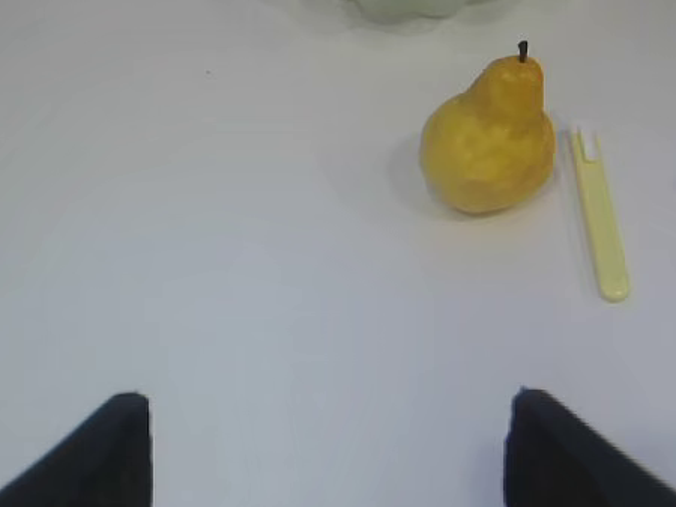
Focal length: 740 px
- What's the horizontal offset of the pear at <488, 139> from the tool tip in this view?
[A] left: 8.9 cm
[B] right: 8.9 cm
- B
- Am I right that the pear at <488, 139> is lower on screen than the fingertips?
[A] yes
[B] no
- B
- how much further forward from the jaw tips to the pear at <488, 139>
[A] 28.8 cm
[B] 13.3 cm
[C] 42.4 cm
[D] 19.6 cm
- A
